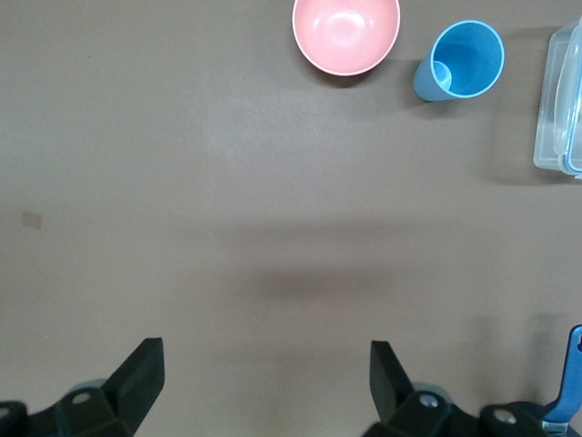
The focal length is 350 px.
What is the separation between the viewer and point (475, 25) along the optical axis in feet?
1.274

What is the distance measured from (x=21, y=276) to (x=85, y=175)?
7.85 inches

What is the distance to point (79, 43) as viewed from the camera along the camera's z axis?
49.9 cm

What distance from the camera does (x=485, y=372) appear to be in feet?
1.876

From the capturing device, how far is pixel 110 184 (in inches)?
20.89

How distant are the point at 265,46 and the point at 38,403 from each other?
2.262 ft

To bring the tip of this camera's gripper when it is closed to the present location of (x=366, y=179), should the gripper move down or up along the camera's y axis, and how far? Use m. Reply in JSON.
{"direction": "up", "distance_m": 0.119}

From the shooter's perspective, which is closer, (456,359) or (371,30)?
(371,30)

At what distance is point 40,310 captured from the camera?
1.855ft

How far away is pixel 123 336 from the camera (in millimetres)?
571

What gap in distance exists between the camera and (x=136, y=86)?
50.7 centimetres

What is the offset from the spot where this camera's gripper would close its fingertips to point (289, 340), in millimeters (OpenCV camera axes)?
(5, 134, 403)

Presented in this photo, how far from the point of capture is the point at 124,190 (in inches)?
20.93

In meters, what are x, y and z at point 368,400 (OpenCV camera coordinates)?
(0.126, 0.300, 0.583)

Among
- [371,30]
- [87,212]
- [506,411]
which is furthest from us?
[87,212]

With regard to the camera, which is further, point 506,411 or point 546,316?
point 546,316

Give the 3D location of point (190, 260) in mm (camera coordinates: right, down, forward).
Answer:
(-160, 64, 547)

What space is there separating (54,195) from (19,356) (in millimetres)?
282

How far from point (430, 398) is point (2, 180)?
0.657m

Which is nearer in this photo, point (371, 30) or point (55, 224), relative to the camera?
point (371, 30)

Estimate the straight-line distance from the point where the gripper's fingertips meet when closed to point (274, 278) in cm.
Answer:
38.8

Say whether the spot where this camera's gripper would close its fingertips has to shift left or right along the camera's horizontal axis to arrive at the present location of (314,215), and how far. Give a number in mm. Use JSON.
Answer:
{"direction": "right", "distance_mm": 42}

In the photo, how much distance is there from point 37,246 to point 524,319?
0.779 meters

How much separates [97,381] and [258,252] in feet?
1.163

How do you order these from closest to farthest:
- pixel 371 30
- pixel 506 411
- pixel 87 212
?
1. pixel 506 411
2. pixel 371 30
3. pixel 87 212

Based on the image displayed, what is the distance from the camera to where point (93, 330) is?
0.570 meters

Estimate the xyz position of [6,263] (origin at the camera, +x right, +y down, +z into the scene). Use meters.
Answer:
(-0.455, 0.069, 0.553)
